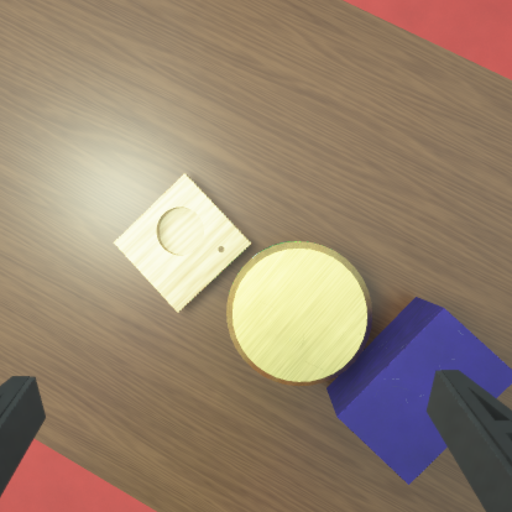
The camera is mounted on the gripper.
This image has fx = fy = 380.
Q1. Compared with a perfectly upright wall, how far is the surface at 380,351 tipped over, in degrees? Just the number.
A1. 0

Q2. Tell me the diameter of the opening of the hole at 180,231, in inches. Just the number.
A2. 1.3

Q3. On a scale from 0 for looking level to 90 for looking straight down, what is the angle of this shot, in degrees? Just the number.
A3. 87

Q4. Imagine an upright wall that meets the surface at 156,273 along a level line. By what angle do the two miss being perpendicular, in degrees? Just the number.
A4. 0

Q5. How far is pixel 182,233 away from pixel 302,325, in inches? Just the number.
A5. 3.9

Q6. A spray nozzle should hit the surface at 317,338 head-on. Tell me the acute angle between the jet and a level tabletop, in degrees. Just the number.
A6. 90

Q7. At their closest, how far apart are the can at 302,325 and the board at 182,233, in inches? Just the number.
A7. 0.3

